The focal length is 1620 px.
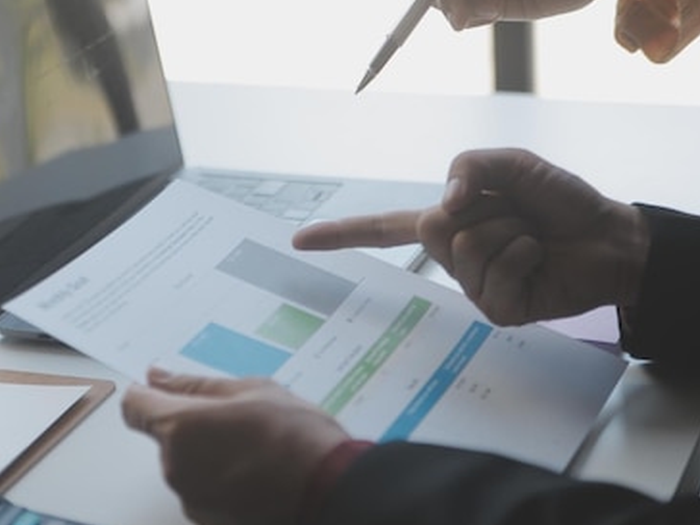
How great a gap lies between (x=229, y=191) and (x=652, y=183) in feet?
1.30

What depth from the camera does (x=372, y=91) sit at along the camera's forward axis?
1817 millimetres

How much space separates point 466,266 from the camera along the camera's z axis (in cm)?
116

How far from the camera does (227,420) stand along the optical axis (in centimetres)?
94

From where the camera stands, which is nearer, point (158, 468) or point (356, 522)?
point (356, 522)

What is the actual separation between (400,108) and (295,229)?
0.56 metres

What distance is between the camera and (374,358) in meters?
1.12

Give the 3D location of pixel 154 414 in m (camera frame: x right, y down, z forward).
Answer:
(-0.12, 0.09, 0.96)

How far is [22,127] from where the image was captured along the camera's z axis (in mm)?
1285

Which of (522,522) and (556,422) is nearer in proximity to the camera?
(522,522)

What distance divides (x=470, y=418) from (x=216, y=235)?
26 centimetres

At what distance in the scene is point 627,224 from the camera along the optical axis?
119 cm

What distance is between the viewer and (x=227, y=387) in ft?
3.24

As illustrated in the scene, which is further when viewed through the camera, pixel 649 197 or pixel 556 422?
pixel 649 197

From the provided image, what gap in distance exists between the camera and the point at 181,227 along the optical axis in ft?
3.97

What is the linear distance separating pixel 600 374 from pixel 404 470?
265mm

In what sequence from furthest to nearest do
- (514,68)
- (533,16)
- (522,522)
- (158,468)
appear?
(514,68), (533,16), (158,468), (522,522)

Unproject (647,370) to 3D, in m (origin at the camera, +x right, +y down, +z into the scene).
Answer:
(0.22, 0.08, 1.18)

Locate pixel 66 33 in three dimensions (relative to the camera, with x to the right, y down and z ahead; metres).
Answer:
(-0.24, -0.19, 1.37)

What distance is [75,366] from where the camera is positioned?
1.22 meters

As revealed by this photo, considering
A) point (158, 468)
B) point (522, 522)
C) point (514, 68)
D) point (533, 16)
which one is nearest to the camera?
point (522, 522)

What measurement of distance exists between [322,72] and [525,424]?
230 centimetres

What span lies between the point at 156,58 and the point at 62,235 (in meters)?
0.26
